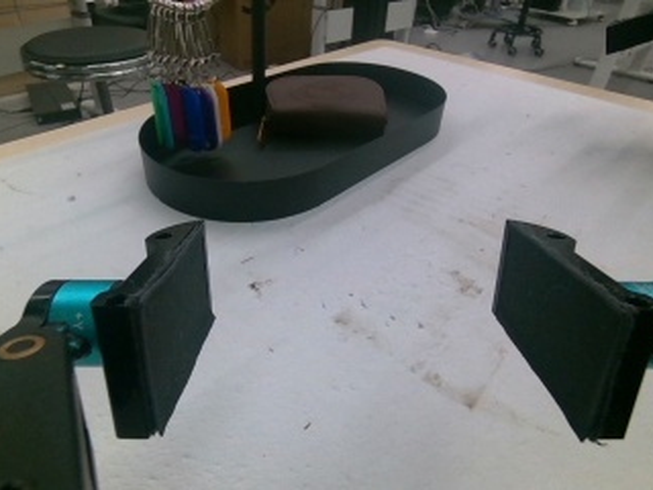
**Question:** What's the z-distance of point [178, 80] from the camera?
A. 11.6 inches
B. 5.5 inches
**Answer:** A

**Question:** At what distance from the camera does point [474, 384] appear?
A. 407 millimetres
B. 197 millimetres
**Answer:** B

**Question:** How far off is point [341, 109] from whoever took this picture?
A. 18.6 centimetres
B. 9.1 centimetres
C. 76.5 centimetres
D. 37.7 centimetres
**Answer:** D

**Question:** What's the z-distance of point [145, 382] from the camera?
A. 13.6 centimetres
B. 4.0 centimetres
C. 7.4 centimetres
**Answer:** C

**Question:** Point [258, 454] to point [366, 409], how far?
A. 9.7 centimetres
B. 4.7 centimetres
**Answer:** B

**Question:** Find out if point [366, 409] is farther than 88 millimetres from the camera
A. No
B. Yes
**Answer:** B

